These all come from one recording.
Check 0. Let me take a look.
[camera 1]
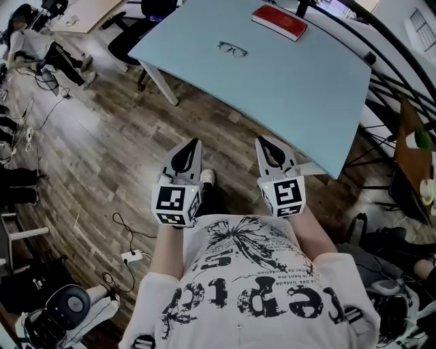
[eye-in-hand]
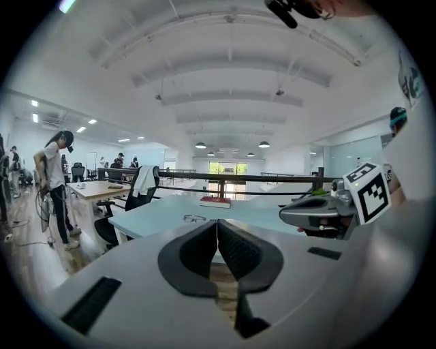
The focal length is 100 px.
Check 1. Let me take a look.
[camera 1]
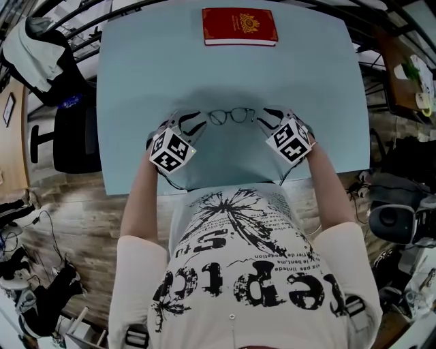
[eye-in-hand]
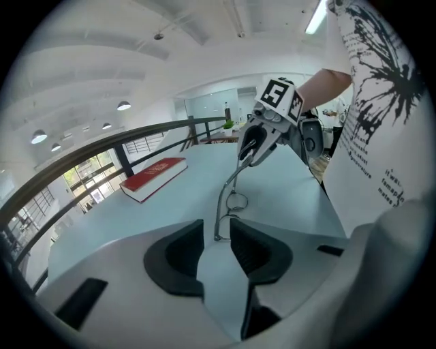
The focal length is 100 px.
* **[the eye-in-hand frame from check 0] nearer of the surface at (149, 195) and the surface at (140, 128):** the surface at (149, 195)
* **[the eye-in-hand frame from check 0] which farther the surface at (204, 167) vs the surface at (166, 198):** the surface at (204, 167)
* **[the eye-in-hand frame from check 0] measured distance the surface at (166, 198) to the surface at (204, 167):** 5.7 meters
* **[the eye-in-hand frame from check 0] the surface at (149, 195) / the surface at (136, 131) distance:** 3.1 meters
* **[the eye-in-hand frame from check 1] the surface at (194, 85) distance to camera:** 3.4 meters
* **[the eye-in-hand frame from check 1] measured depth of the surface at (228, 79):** 3.2 meters
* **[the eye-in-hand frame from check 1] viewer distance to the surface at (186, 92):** 3.8 meters
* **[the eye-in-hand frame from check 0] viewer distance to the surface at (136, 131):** 2.8 meters
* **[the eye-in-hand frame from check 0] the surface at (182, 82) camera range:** 2.6 meters
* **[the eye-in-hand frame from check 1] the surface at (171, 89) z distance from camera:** 3.5 meters
